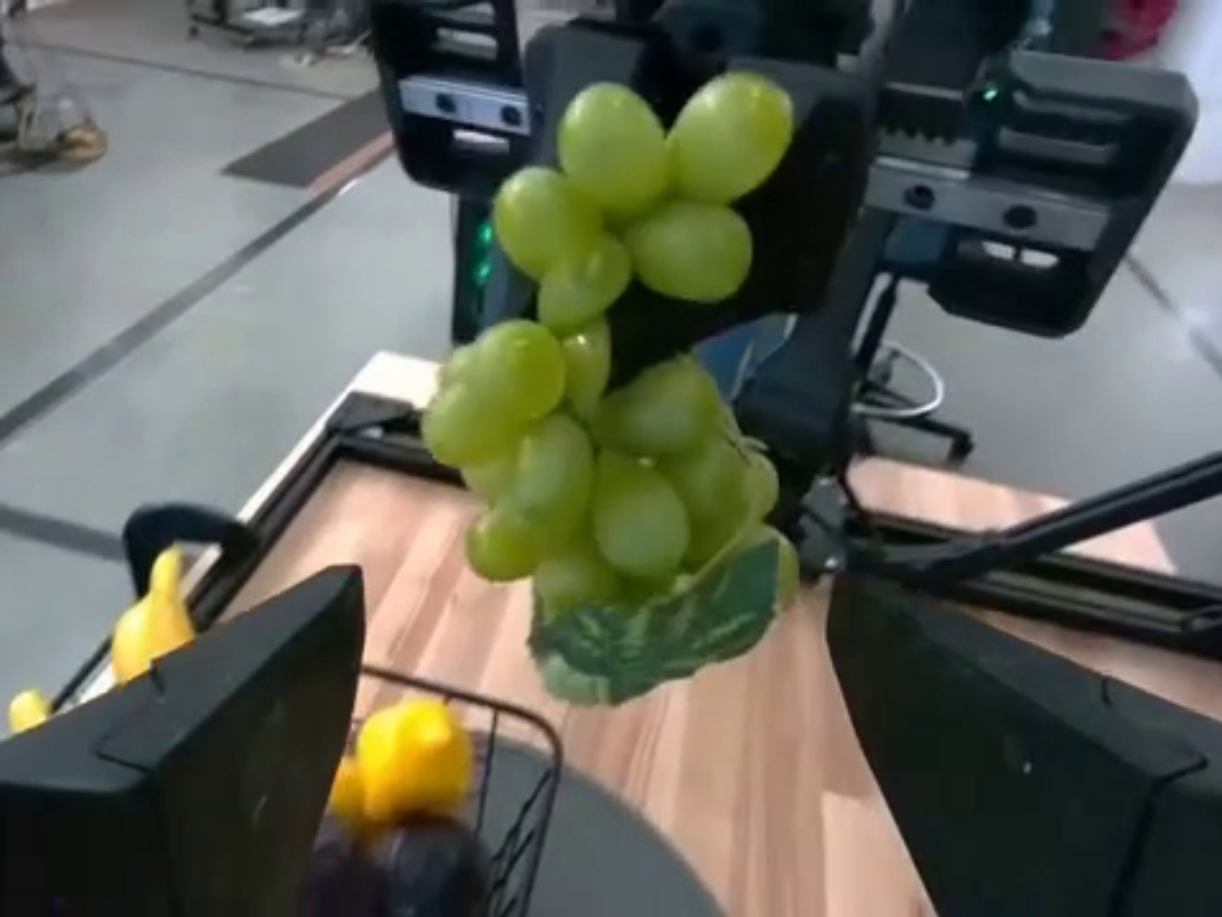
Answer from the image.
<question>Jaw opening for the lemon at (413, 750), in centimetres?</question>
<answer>5 cm</answer>
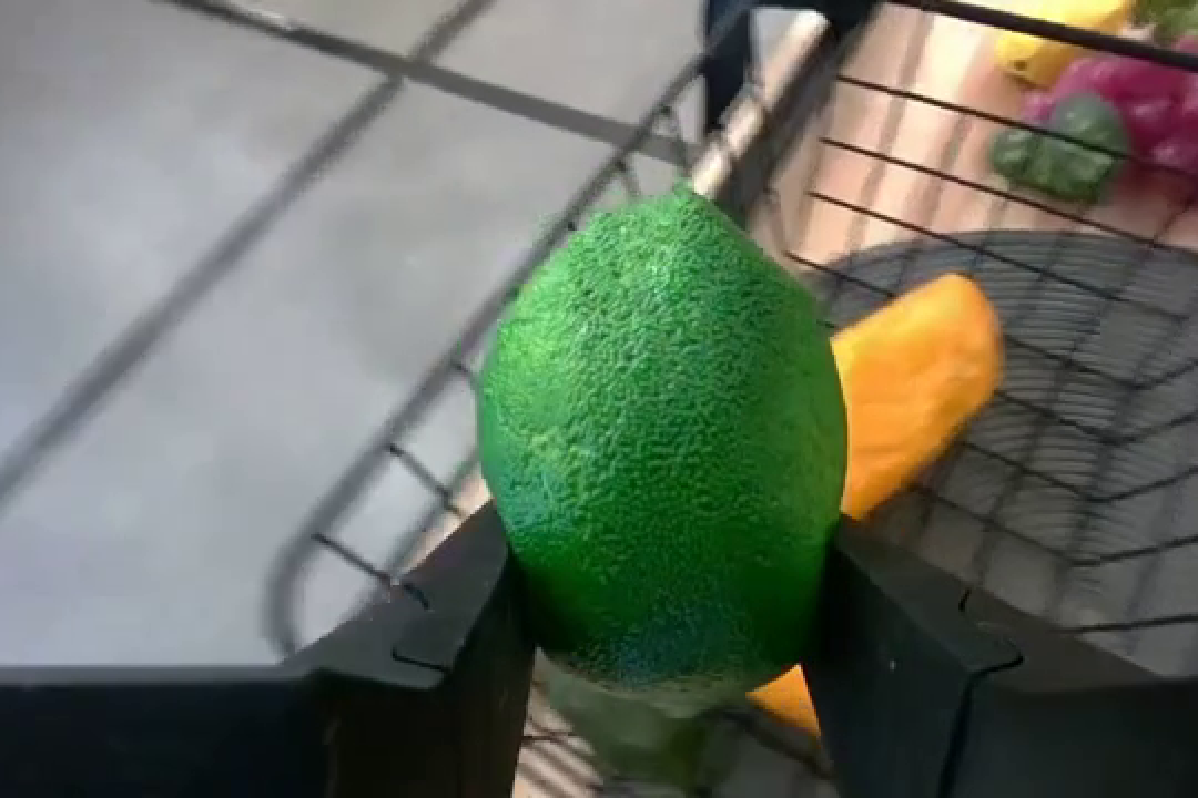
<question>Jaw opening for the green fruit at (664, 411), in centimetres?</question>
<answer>4 cm</answer>
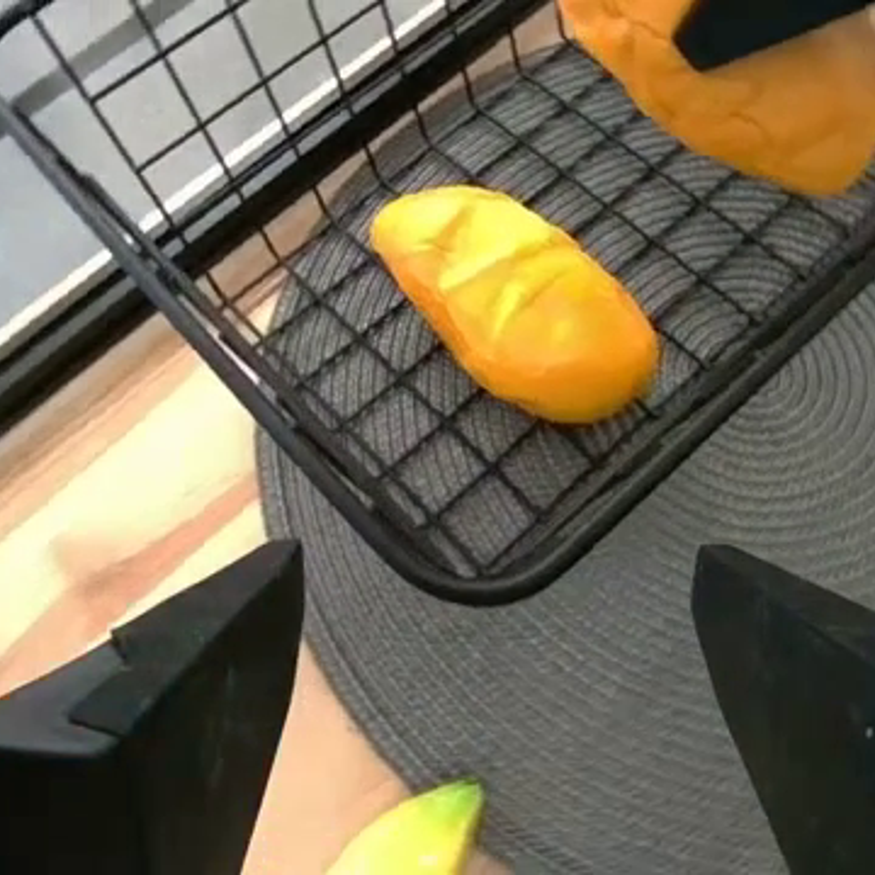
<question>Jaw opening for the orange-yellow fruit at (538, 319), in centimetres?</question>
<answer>6 cm</answer>
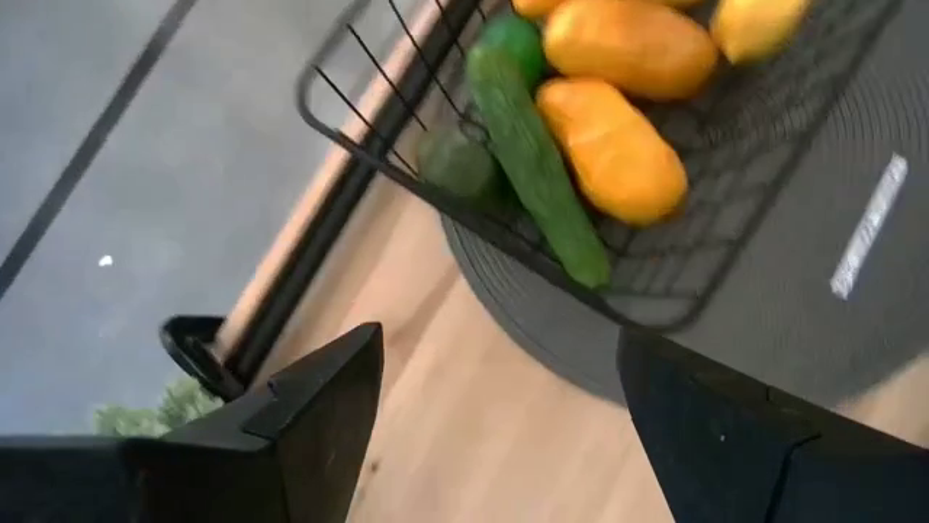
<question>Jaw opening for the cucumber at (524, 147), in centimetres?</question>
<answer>3 cm</answer>
